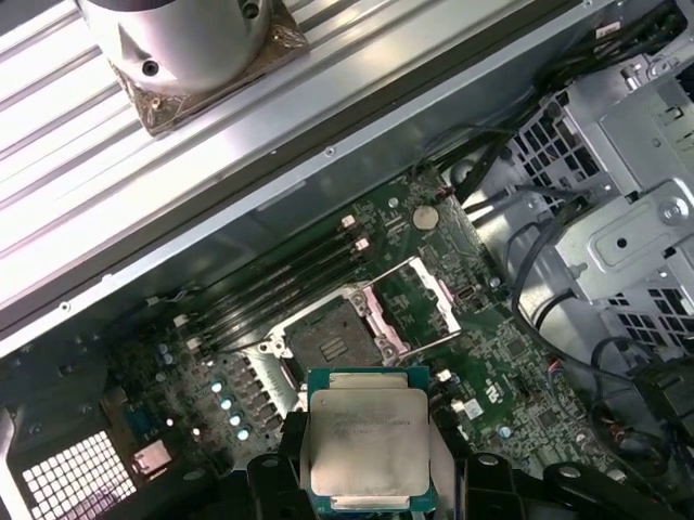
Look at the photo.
<question>What's the camera depth reading for the cpu cover @ (440, 291)? No need to be exact. Say it as you would aloud.</question>
<answer>thirty-three centimetres</answer>
<question>How much more distant than the spot at (67, 385) is the spot at (102, 215)? No need to be exact. Say it as you would aloud.</question>
<answer>twelve centimetres</answer>
<question>Depth-wise, how much farther is the spot at (31, 309) than the spot at (487, 481)? No need to be exact. Say it as you would aloud.</question>
<answer>nine centimetres</answer>
<question>What's the camera depth reading for the spot at (651, 181)? No need to be exact. Say it as you would aloud.</question>
<answer>twenty-six centimetres</answer>
<question>Give me the depth of the spot at (585, 350). No need to be exact. Say it as you would aloud.</question>
<answer>thirty-four centimetres</answer>
<question>Is the camera more than 40 centimetres away from the spot at (328, 203)? True or false?</question>
<answer>false</answer>
